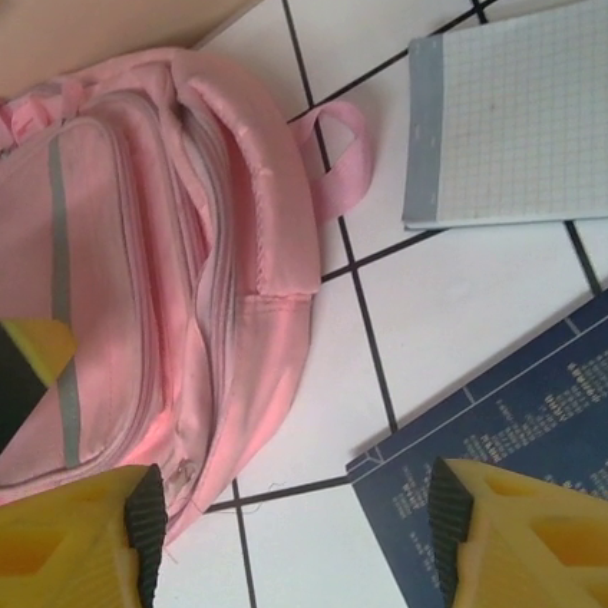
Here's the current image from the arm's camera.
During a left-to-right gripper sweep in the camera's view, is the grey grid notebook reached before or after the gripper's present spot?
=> After.
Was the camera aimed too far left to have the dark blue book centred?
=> Yes.
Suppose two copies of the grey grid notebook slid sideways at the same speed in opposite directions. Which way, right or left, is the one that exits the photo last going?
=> Left.
